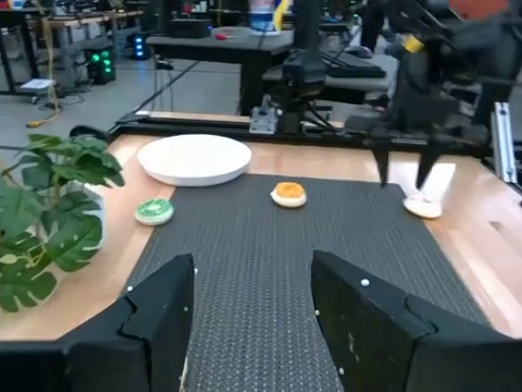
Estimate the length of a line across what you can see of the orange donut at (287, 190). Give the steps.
Real span ≈ 4.3 cm
Edge pixels: (274, 190), (303, 190)
Apparent span = 303 − 274 = 29 px
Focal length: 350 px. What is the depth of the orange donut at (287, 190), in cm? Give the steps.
Depth = focal length × real span / apparent span = 350 × 4.3 / 29 = 51.9 cm
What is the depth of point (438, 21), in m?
0.453
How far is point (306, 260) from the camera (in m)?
0.405
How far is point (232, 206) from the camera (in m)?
0.508
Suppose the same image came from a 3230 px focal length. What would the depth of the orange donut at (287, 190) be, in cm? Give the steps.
Depth = focal length × real span / apparent span = 3230 × 4.3 / 29 = 478.9 cm
